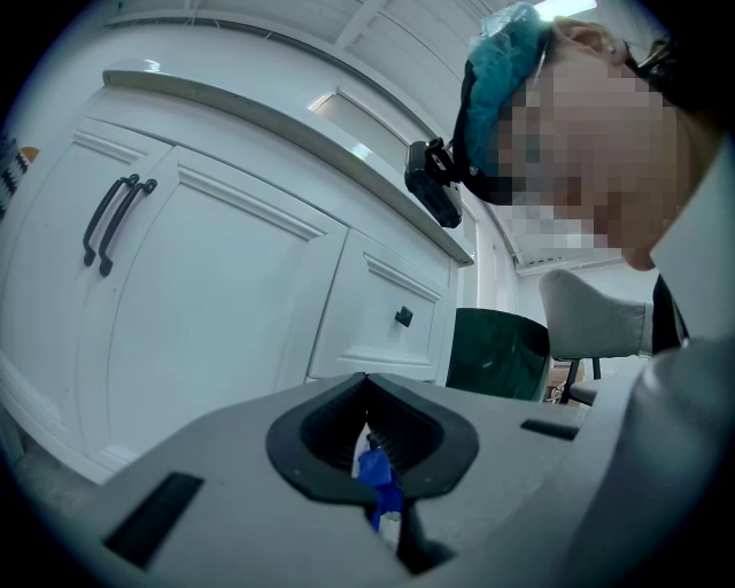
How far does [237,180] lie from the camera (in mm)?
173

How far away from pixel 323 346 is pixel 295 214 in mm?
185

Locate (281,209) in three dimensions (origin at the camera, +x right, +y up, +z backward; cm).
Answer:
(-11.1, 11.3, -20.8)

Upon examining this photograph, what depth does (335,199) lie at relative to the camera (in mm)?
257

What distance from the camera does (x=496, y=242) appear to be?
8.965ft

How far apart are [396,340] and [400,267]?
0.136 m

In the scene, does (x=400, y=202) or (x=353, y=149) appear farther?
(x=400, y=202)

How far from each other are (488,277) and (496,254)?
2.410ft

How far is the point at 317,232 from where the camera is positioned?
0.772 ft

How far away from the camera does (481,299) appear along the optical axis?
2.127 m

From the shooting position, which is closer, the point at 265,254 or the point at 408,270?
the point at 265,254

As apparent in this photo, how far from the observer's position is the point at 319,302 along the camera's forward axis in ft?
0.754

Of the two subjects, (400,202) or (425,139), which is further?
(425,139)

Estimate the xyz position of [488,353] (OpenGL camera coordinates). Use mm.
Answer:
(504, -245, -597)

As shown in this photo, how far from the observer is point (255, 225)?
192 millimetres

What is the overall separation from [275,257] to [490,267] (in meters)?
3.196

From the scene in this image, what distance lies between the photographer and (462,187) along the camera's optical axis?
202.3 centimetres

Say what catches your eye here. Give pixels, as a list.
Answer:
- blue scrap (376,474)
